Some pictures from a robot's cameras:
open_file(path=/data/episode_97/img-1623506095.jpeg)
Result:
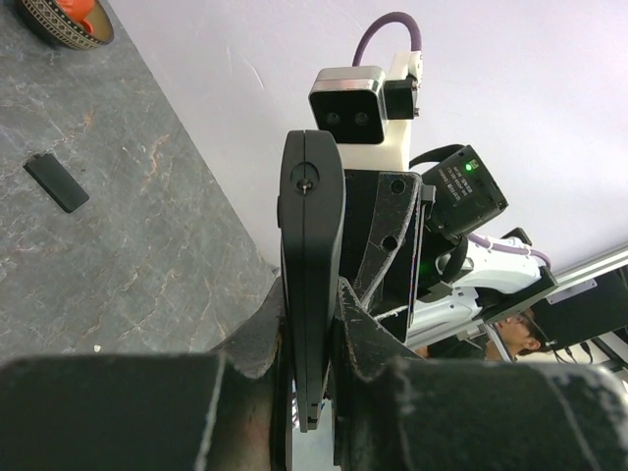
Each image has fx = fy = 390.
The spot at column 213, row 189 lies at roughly 0.728 m from the camera.
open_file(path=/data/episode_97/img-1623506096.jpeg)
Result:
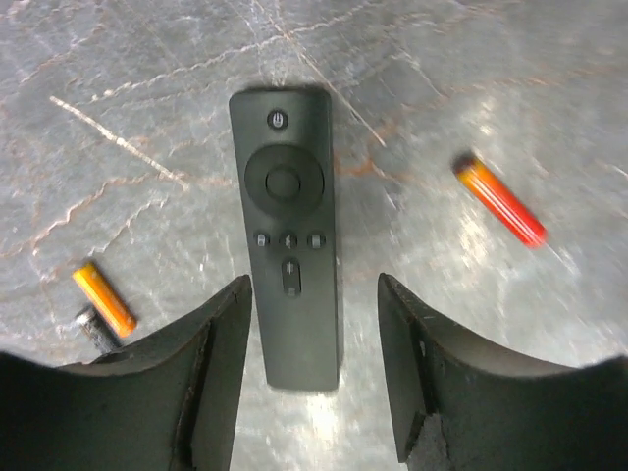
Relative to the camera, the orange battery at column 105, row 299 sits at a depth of 0.202 m.
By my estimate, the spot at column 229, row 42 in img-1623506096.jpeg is 0.145 m from the camera.
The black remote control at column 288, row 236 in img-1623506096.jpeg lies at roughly 0.162 m from the camera.
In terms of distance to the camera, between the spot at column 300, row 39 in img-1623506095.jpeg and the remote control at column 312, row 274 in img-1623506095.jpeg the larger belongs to the spot at column 300, row 39 in img-1623506095.jpeg.
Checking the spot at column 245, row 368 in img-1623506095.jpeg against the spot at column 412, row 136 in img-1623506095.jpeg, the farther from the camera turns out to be the spot at column 412, row 136 in img-1623506095.jpeg.
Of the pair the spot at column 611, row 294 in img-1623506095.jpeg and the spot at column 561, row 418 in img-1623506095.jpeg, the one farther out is the spot at column 611, row 294 in img-1623506095.jpeg.
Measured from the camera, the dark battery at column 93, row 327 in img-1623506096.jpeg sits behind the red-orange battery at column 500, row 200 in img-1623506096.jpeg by 0.068 m.
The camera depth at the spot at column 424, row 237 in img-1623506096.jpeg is 0.167 m.
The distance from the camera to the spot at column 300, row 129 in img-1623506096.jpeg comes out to 0.142 m.
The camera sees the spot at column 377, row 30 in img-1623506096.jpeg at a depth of 0.136 m.
